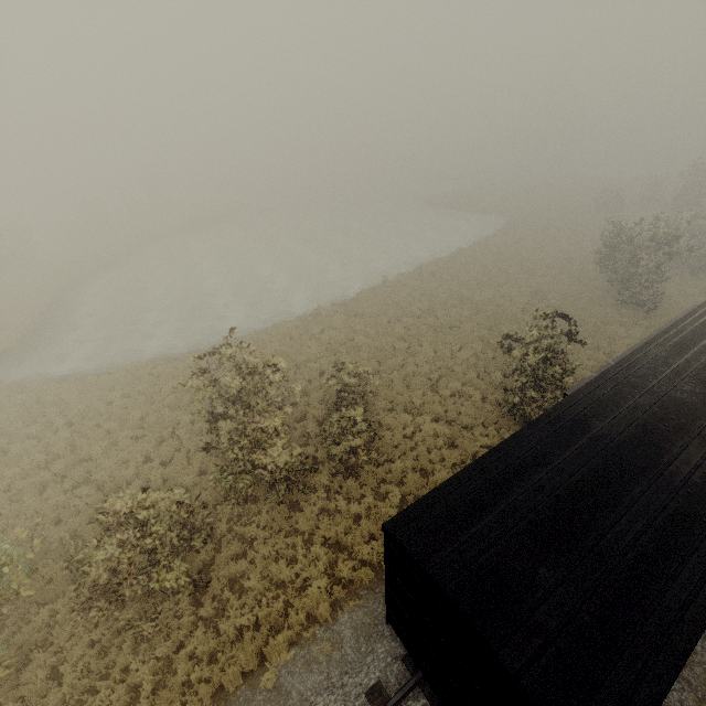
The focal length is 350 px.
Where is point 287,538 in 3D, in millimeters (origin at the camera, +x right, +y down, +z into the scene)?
(-2047, 5796, 11008)

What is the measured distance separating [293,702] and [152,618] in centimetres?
471

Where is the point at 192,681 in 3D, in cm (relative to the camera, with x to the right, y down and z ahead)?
(-382, 782, 841)

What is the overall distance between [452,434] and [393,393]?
3355mm

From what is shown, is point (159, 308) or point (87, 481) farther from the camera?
point (159, 308)

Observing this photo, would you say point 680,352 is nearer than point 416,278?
Yes

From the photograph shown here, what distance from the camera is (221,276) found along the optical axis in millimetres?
34594

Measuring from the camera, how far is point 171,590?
10.0 metres

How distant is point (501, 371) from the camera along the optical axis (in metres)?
17.2

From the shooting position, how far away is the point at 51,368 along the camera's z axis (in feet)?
70.6

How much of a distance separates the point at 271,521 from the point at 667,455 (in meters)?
10.7

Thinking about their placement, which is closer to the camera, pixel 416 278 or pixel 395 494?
pixel 395 494

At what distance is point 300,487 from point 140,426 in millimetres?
9094

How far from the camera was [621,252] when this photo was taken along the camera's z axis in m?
22.8

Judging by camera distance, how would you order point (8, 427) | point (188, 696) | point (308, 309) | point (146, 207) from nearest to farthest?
point (188, 696)
point (8, 427)
point (308, 309)
point (146, 207)

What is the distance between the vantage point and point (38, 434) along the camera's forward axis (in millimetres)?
15578

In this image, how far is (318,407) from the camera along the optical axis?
16.2 m

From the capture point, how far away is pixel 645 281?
69.8 ft

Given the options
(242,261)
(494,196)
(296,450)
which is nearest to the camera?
(296,450)

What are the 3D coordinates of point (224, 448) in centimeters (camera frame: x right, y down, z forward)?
(-405, 301, 1113)
